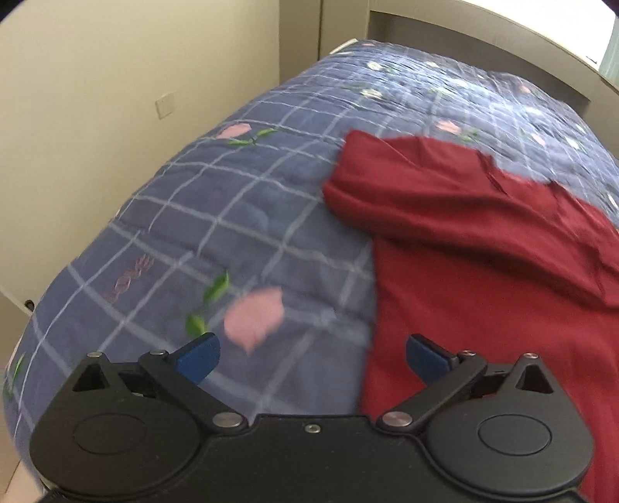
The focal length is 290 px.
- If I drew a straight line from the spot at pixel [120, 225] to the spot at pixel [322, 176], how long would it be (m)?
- 0.23 metres
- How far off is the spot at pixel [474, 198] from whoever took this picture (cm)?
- 25 centimetres
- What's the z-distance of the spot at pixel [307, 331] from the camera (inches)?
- 8 inches
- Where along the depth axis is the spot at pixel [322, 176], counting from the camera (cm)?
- 30 centimetres
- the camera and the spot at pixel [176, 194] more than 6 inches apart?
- Yes
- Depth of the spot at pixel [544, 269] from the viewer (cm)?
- 22 centimetres
